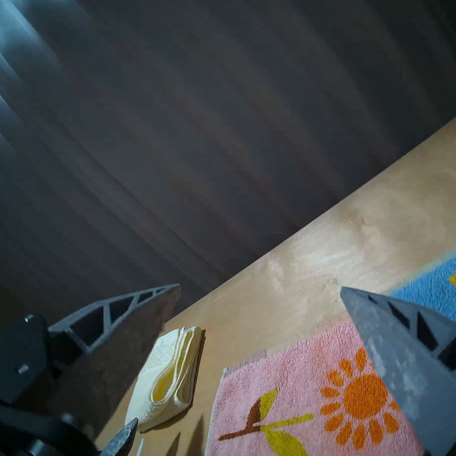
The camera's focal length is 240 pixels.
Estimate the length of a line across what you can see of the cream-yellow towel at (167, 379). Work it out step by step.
Real size ≈ 18.9 cm
Edges: (152, 427), (184, 328)
Size in pixels = √((184 − 152)² + (427 − 328)²) = 104 px
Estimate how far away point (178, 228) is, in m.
1.169
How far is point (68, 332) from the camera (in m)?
0.058
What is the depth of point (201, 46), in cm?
78.7
